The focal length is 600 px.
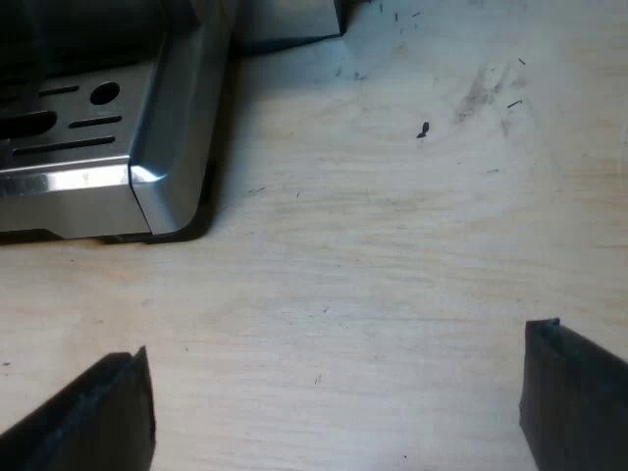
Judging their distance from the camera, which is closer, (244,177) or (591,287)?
(591,287)

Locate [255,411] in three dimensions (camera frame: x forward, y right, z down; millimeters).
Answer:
(293, -33, 81)

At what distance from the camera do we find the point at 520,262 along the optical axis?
306mm

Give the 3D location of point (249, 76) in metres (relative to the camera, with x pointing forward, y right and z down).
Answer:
(0.429, -0.052, -0.122)

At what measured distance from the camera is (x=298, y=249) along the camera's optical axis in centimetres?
33.9

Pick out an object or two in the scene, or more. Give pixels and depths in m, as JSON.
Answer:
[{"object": "drip tray", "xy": [147, 167], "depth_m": 0.326}]

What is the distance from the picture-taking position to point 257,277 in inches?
13.18

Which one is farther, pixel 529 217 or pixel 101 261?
pixel 101 261

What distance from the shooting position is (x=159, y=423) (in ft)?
0.982

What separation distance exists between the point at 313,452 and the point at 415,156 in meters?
0.180

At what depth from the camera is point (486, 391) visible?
10.84 inches

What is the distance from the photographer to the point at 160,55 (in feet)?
1.222

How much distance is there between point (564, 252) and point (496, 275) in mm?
36

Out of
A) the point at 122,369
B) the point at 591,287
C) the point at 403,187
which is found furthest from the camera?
the point at 403,187

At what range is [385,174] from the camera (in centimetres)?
35.6

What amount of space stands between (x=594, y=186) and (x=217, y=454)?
237 mm

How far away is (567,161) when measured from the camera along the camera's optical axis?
0.334m

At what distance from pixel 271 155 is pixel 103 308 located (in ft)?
0.450
